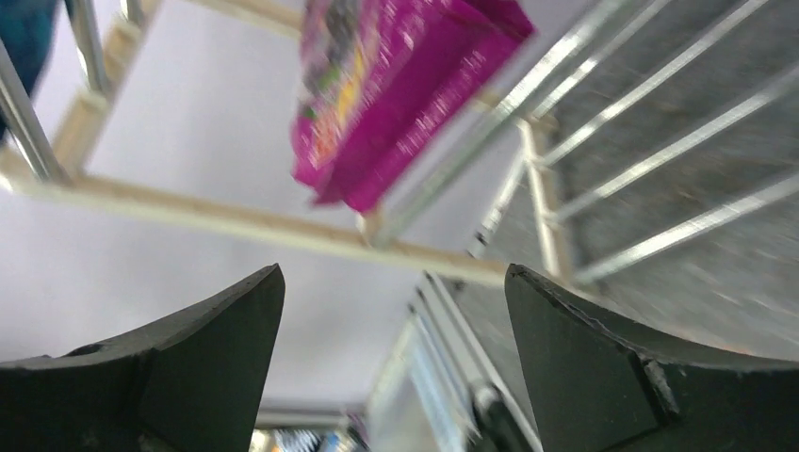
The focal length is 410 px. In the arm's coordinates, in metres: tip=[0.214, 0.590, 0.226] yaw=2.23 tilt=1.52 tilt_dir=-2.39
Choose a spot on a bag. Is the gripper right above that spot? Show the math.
Bag: pixel (400, 56)
Spot straight below the gripper: (716, 352)
Gap right in the image ≈ 0.041 m (measured parallel to the ground, though from here the point appears left of the landing spot)
Gap up in the image ≈ 0.064 m
Image right, in the arm's axes = (cos(yaw), sin(yaw)) = (cos(2.23), sin(2.23)) = (-0.612, 0.790)
Image up, in the arm's axes = (-sin(yaw), cos(yaw)) = (-0.790, -0.612)
Move = gap right · image right + gap up · image up = 0.041 · (-0.612, 0.790) + 0.064 · (-0.790, -0.612) = (-0.076, -0.007) m
Goal = tip + move = (0.214, 0.590) + (-0.076, -0.007) = (0.138, 0.583) m
Length of the move = √((-0.076)² + (-0.007)²) = 0.076 m
Lined up (within 0.02 m)? 0.076 ≥ 0.02, so no
